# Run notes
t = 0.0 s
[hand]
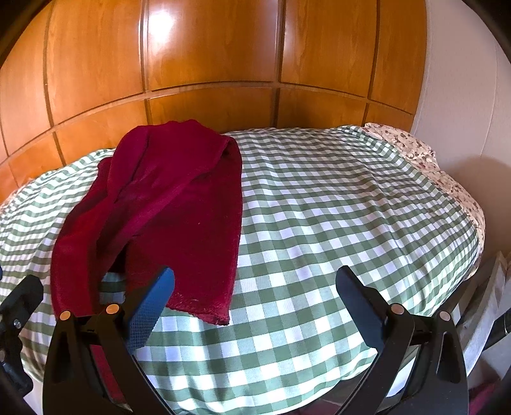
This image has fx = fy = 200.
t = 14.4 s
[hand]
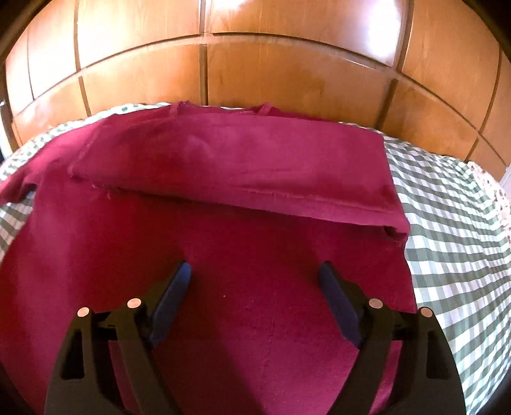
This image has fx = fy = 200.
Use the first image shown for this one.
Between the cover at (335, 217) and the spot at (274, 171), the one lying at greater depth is the spot at (274, 171).
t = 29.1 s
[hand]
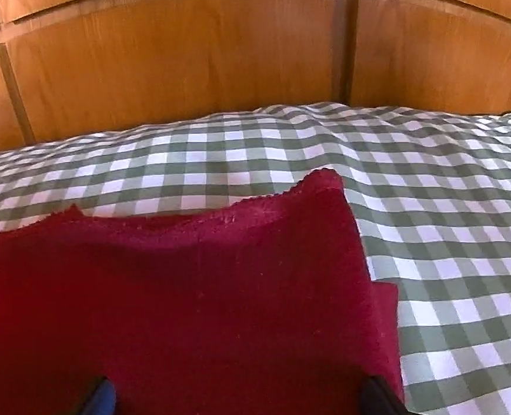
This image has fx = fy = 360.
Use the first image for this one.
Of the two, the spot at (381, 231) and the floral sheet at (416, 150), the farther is the floral sheet at (416, 150).
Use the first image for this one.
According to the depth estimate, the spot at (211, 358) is 13.2 centimetres from the camera.
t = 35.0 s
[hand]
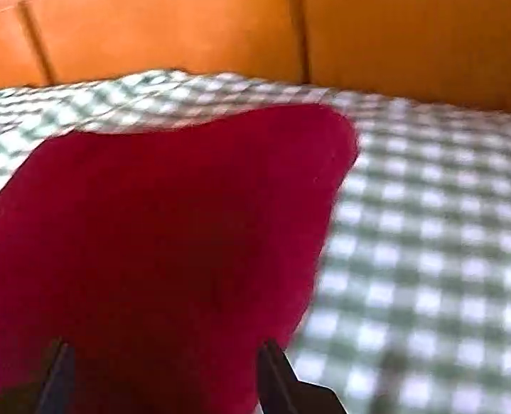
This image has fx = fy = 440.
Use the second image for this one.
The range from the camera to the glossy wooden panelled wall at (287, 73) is 31.2 centimetres.
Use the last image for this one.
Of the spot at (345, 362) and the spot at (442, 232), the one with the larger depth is the spot at (442, 232).
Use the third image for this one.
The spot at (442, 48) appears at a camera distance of 38.2 centimetres.
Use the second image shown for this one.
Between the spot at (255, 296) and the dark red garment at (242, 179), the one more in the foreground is the spot at (255, 296).
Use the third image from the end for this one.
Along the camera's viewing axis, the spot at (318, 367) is 7.7 centimetres out.
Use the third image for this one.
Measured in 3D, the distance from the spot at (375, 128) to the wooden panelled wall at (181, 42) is 22.0 centimetres.
